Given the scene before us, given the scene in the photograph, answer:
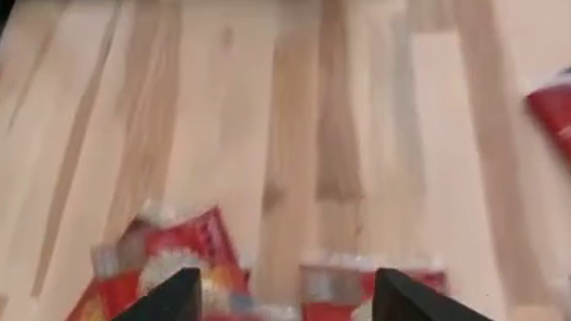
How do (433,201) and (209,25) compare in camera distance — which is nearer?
(433,201)

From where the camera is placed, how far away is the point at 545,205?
15.10 inches

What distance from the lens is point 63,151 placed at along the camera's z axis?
0.463 meters

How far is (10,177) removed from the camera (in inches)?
17.75

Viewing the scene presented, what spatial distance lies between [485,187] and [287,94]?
18.6 cm

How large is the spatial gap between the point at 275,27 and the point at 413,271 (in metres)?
0.289

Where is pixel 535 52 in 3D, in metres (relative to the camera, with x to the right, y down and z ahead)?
(0.218, -0.094, 0.475)

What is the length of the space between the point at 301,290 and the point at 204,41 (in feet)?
0.952

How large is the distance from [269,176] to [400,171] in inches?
4.15

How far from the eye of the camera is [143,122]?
0.473m

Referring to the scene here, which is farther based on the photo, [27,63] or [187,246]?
[27,63]

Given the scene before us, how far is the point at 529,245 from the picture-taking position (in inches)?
14.45

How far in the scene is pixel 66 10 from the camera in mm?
585

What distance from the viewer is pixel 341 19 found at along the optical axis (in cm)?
52.4

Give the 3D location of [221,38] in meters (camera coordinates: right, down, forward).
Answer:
(-0.067, -0.124, 0.528)

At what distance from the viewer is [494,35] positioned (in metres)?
0.494

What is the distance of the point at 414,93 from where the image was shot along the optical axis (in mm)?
461

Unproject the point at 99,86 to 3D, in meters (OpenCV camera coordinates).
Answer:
(-0.190, -0.075, 0.509)

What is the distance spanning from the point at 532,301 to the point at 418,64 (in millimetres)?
230

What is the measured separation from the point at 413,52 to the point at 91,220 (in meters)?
0.327

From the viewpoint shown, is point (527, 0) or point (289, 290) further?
point (527, 0)
